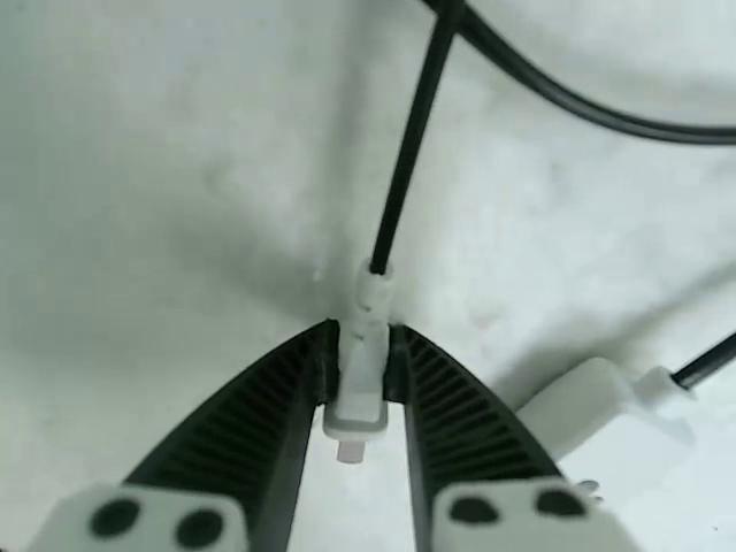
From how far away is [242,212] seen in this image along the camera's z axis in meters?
0.106

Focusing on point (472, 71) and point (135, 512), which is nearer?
point (135, 512)

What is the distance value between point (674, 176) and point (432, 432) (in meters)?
0.068

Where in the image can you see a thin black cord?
(411, 143)

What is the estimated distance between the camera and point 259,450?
8.8cm

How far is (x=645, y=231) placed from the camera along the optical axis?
0.356 ft

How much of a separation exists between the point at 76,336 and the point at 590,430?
4.81 inches

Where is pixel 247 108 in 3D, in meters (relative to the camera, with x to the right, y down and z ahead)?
(-0.024, -0.030, 0.094)

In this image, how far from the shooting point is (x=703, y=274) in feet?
0.375

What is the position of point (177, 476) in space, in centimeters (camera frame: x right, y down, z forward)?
(-3.1, 3.1, 8.1)

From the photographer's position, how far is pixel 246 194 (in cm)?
10.4

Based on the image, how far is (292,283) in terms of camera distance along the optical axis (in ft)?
0.382

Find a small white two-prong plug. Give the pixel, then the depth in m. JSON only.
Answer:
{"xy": [359, 381], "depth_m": 0.117}

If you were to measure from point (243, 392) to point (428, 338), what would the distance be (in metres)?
0.047

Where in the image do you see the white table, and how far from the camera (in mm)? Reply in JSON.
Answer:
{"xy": [139, 173], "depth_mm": 102}

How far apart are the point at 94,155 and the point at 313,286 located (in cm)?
5.0

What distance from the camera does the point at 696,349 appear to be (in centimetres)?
12.7

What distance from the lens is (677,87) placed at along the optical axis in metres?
0.092

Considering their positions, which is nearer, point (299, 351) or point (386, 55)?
point (386, 55)

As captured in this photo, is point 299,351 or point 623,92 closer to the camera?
point 623,92
